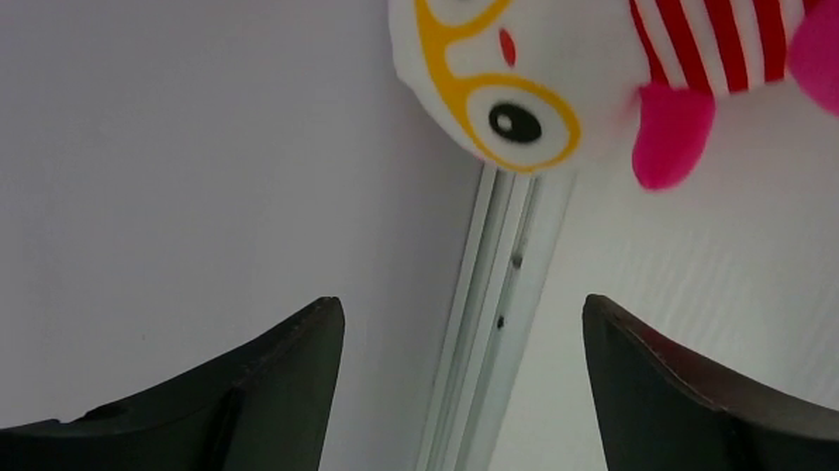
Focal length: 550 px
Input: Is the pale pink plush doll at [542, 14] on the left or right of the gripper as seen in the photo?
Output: Hmm, right.
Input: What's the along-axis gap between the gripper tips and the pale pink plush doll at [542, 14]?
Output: 0.096 metres forward.
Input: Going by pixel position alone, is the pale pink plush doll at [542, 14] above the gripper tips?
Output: Yes.
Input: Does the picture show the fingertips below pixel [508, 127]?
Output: Yes.
